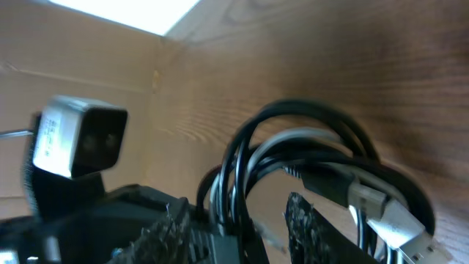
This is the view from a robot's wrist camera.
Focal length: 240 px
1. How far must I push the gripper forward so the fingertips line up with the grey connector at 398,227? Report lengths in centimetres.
2.0
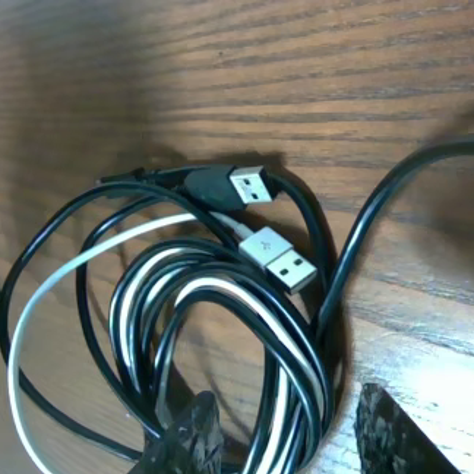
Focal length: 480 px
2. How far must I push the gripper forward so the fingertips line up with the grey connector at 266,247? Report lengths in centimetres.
7.3
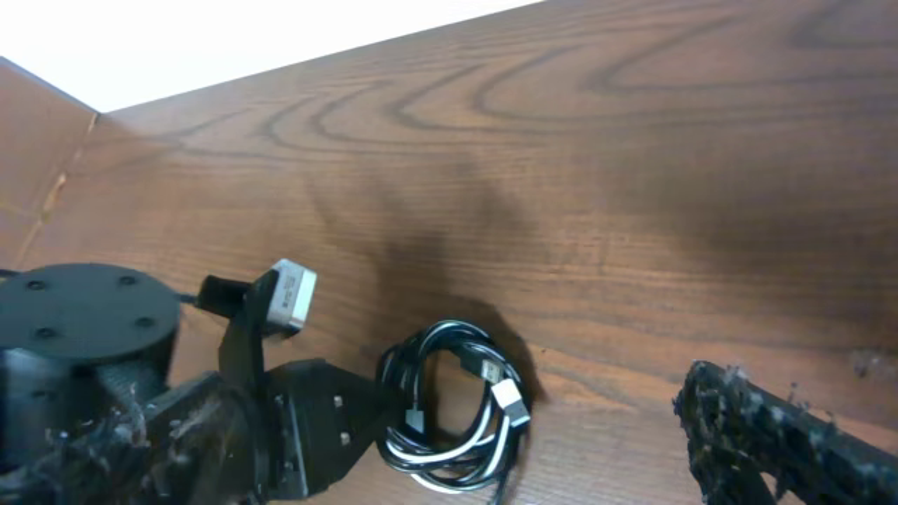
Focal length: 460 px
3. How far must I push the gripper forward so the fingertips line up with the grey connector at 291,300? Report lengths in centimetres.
15.9
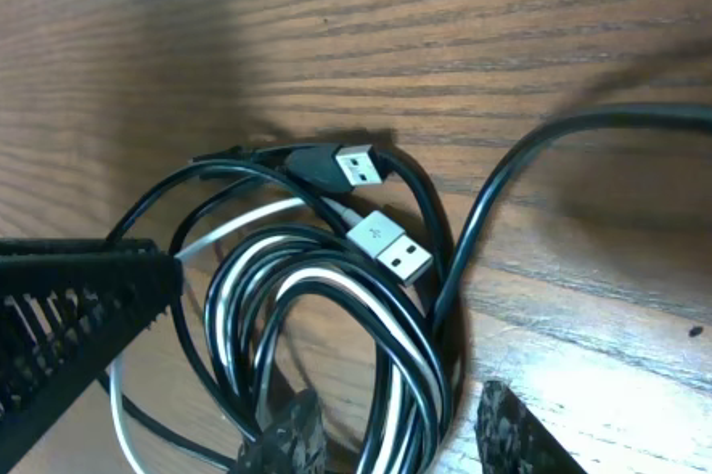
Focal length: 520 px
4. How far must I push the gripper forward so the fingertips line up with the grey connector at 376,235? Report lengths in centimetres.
7.4
